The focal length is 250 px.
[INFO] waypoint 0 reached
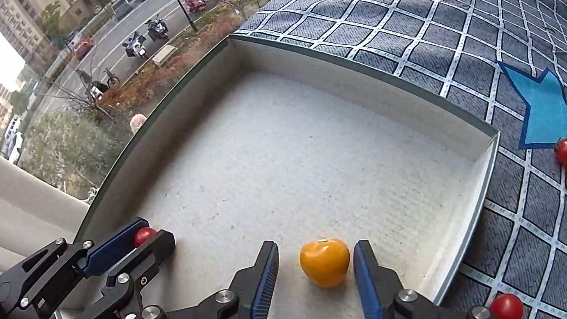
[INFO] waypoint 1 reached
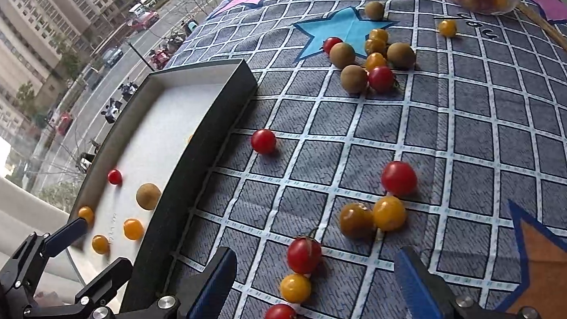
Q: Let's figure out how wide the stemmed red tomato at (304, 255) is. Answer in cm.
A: approx. 2.1 cm
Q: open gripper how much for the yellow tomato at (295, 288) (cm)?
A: approx. 2.1 cm
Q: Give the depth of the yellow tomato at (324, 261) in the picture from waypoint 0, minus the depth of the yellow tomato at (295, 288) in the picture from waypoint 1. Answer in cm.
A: -3.8 cm
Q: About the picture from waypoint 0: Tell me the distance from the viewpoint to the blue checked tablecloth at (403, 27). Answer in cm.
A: approx. 20.1 cm
